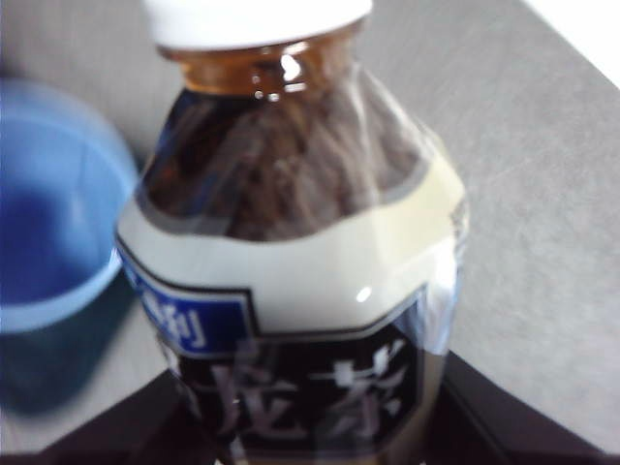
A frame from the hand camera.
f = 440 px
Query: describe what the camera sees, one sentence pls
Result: A blurry close-up of a white-capped bottle of dark tea with Chinese characters on its label, beside a blue cup on a grey surface.
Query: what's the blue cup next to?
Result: the tea bottle
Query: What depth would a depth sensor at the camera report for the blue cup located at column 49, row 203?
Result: 23.3 cm
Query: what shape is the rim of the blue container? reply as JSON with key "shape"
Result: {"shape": "round"}
